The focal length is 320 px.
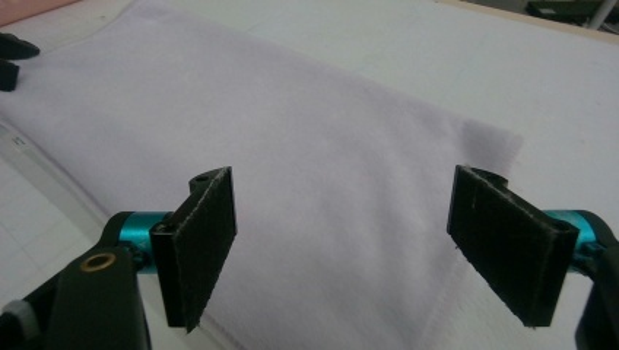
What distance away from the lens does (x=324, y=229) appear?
173 mm

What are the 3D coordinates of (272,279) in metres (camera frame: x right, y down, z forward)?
(-0.018, 0.051, 0.156)

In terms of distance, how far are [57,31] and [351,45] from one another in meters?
0.313

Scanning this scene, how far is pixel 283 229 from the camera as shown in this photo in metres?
0.174

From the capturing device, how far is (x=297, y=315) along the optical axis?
14.4cm

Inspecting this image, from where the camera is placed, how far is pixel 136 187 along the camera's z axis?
195 millimetres

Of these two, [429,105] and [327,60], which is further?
[327,60]

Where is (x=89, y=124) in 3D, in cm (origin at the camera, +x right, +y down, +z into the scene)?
(-16.4, -3.7, 23.5)

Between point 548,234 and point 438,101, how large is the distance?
0.654ft

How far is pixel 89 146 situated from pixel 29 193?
0.045 meters

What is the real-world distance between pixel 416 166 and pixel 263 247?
10.7cm

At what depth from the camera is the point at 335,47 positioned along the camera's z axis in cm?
30.0

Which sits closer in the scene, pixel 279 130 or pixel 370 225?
pixel 370 225

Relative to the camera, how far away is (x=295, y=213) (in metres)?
0.180

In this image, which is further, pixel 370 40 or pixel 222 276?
pixel 370 40

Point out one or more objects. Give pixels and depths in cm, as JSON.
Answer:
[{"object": "towel", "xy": [307, 146], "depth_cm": 21.5}]

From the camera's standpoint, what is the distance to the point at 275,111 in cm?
23.9

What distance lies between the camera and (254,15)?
0.353m
